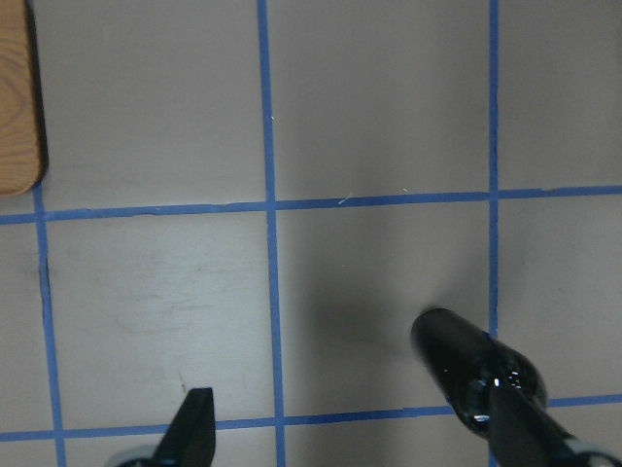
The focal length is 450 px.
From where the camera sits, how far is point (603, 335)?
0.51 metres

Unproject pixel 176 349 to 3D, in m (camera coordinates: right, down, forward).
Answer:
(-0.151, 0.127, 0.488)

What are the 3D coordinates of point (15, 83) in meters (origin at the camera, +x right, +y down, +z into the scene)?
(-0.307, -0.152, 0.456)

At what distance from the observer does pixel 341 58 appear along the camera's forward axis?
18.49 inches

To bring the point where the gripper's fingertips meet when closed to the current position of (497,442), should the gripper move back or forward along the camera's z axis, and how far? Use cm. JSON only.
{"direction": "back", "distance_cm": 2.1}

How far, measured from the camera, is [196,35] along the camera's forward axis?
46.2cm

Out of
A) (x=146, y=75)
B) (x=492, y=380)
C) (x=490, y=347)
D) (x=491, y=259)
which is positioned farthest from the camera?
(x=491, y=259)

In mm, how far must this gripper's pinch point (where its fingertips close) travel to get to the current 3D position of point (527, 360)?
246

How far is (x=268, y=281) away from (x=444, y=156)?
0.23m

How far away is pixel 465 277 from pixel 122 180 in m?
0.38

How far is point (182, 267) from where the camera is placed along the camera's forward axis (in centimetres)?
48.1

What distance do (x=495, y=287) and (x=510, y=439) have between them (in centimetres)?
39.3

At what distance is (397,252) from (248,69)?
0.25m

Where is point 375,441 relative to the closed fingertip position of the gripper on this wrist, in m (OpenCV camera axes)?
(0.056, 0.176, 0.345)

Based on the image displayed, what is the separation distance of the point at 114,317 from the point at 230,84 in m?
0.28

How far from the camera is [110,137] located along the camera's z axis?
1.533 ft

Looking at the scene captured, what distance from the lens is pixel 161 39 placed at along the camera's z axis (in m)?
0.46

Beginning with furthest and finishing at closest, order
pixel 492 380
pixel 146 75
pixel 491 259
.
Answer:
pixel 491 259, pixel 146 75, pixel 492 380

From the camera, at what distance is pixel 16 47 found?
45.4cm

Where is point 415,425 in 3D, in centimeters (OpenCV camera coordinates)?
(11.3, 21.7, 50.6)

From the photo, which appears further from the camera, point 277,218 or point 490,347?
point 277,218

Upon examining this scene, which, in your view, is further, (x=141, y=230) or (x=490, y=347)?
(x=141, y=230)

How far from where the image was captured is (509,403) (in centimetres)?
13.2

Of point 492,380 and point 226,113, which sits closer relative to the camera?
point 492,380

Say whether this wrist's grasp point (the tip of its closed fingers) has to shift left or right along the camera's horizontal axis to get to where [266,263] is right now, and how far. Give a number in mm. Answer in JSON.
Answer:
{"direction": "left", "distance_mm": 64}

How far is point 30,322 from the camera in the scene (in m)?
0.48

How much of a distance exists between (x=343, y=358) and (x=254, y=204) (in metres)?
0.20
